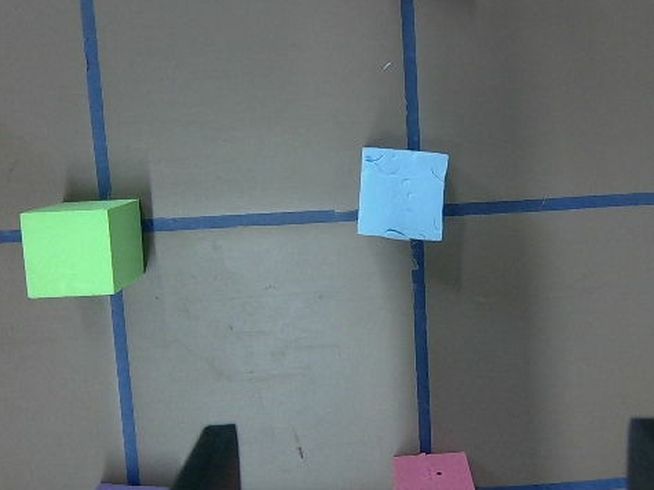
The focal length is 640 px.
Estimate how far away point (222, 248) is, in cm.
50.2
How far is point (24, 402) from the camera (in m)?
0.513
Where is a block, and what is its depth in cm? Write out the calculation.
Position in the image: (83, 245)
Endpoints: (23, 252), (140, 245)
Size in the image = √((140 − 23)² + (252 − 245)²) = 117 px
Physical size ≈ 8.0 cm
Depth = focal length × physical size ÷ size in the image = 640 × 8.0 ÷ 117 = 43.8 cm
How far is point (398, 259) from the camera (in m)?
0.506
